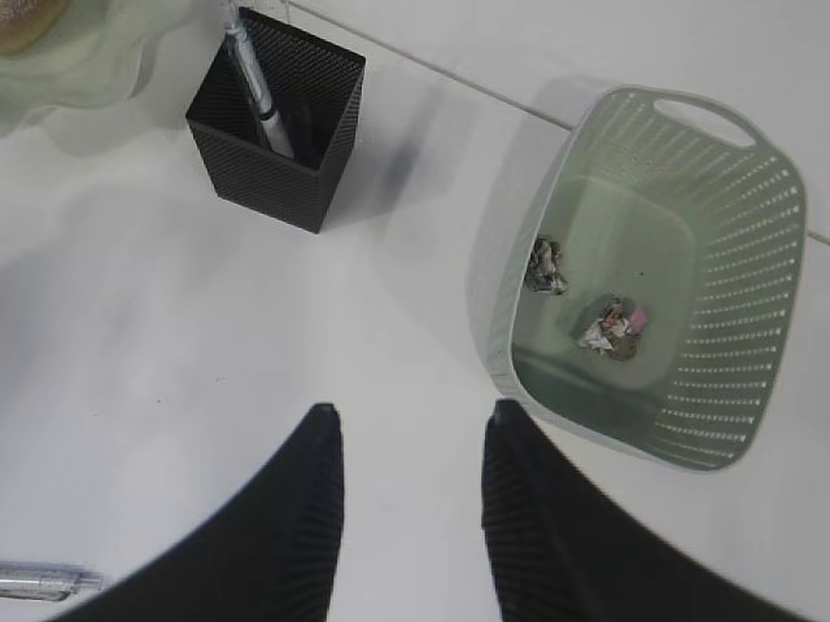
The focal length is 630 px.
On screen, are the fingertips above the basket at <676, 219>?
Nope.

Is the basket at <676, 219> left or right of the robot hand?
Right.

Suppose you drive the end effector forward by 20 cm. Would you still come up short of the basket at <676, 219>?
Yep.

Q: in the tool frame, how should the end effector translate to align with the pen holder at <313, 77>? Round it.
Left by 5 cm, up by 3 cm.

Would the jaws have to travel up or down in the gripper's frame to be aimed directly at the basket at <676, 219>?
Down.

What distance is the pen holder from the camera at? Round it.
37 cm.

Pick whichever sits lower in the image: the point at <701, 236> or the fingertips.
The fingertips.

